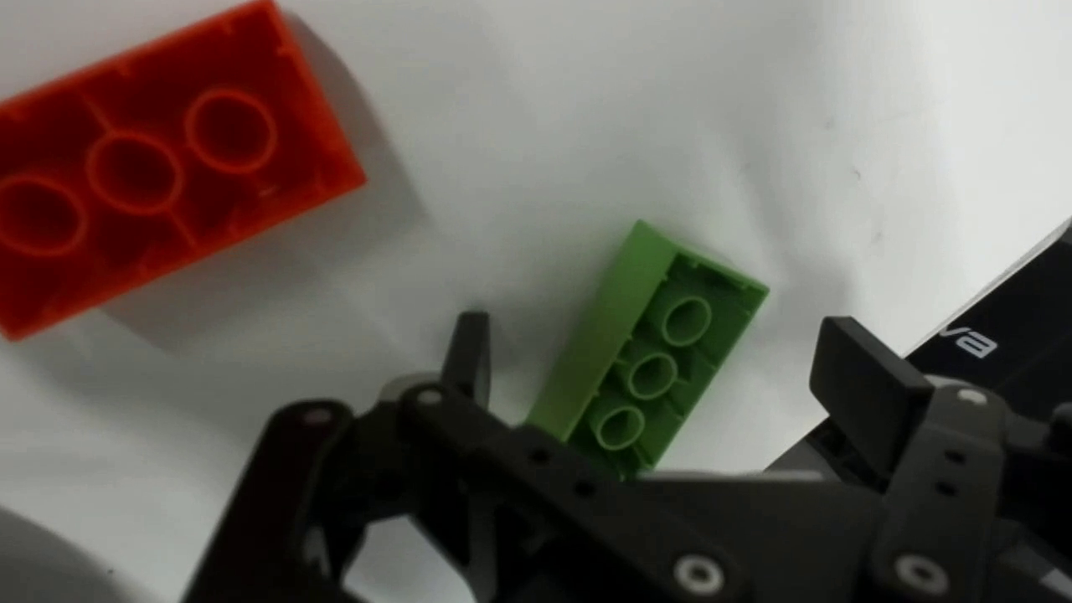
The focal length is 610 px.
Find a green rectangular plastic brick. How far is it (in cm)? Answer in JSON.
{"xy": [667, 316], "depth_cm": 15.3}
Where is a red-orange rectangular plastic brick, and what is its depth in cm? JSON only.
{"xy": [172, 149], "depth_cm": 10.1}
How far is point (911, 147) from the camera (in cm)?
17.2
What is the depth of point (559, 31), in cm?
13.0
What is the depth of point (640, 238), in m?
0.15
